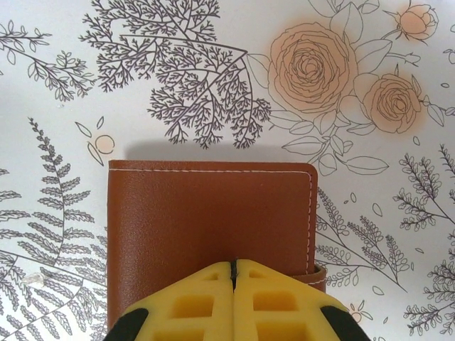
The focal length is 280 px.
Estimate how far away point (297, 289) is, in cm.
7.1
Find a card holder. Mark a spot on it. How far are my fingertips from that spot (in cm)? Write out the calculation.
Where the fingertips would meet: at (233, 275), depth: about 9.3 cm
Card holder: at (207, 221), depth: about 9.6 cm
Forward = object depth - fingertip depth = 9.6 - 9.3 = 0.3 cm
Right of the fingertips: about -0.9 cm
Down from the fingertips: about -1.8 cm
Distance = sqrt(forward^2 + right^2 + down^2) = sqrt(0.3^2 + (-0.9)^2 + (-1.8)^2) = 2.0 cm
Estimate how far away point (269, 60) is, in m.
0.12
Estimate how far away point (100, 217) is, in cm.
10.7
